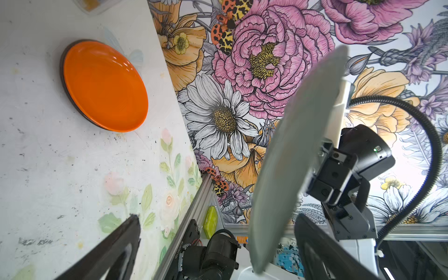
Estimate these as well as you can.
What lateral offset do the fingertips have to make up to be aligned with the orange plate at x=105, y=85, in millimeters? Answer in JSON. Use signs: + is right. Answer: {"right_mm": -201}
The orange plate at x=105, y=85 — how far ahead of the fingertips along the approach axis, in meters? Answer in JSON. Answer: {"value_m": 0.233}
